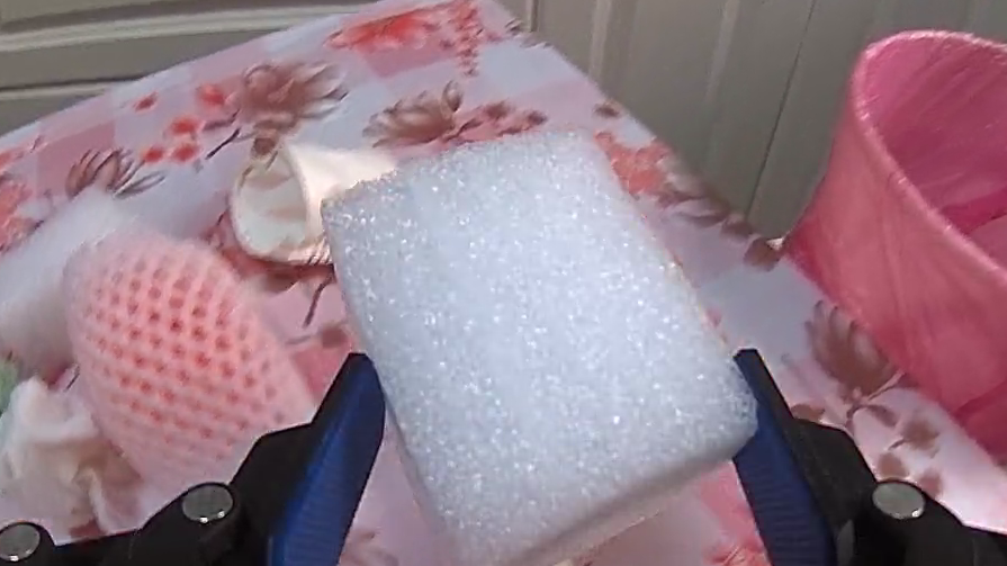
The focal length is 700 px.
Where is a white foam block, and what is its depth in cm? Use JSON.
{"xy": [559, 382], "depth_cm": 10.1}
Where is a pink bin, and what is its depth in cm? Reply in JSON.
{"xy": [947, 230], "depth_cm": 24.6}
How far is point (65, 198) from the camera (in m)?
0.328
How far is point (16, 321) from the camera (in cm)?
21.9
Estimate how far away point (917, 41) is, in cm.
37.0
